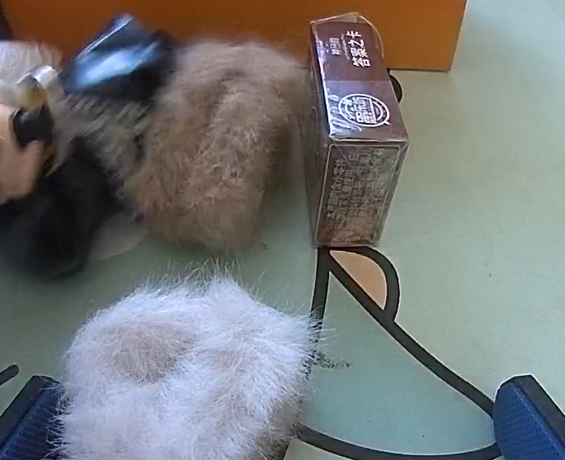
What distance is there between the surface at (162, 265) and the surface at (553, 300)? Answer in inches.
4.2
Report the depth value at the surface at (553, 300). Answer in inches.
4.9
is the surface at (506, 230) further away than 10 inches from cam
no
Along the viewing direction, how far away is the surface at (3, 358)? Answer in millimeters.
116
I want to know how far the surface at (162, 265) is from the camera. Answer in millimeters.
134
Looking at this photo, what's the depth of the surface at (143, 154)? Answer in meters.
0.118
